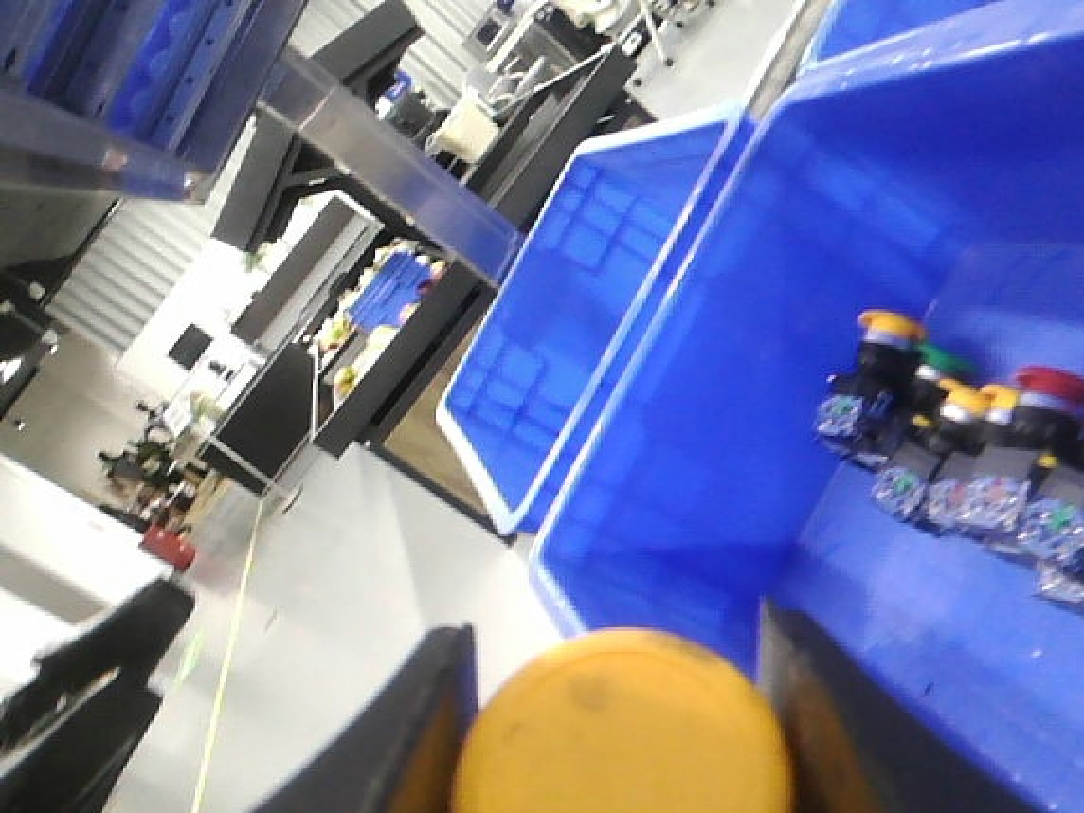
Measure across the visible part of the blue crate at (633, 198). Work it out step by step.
Real span ≈ 31.9 cm
Opposite edges: (478, 485), (673, 122)
Span in the image = √((673 − 478)² + (485 − 122)²) = 412 px
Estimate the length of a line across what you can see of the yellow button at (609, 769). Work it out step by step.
Real span ≈ 3.3 cm
Opposite edges: (459, 769), (789, 769)
Span in the image = 789 − 459 = 330 px
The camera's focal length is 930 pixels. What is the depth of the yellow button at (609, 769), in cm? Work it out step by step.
Distance from the camera = focal length × real span / span in the image = 930 × 3.3 / 330 = 9.3 cm
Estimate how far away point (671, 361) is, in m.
0.56
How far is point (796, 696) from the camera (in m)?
0.10
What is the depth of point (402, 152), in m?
0.97
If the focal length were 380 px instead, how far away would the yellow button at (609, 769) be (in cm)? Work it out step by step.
Distance from the camera = focal length × real span / span in the image = 380 × 3.3 / 330 = 3.8 cm
